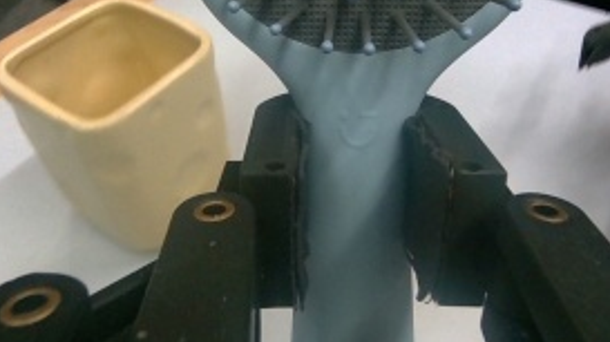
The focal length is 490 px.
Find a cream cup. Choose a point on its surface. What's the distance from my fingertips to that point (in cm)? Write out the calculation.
Where the fingertips would meet: pixel (347, 151), depth ~ 11.4 cm
Cream cup: pixel (117, 112), depth ~ 20.5 cm
Ahead = object depth - fingertip depth = 20.5 - 11.4 = 9.1 cm
Right of the fingertips ~ -8.9 cm
Down from the fingertips ~ -1.0 cm
Total distance = sqrt(ahead**2 + right**2 + down**2) = sqrt(9.1**2 + (-8.9)**2 + (-1.0)**2) = 12.8 cm
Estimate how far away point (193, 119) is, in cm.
24.4
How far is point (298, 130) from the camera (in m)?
0.091
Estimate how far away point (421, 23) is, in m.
0.086
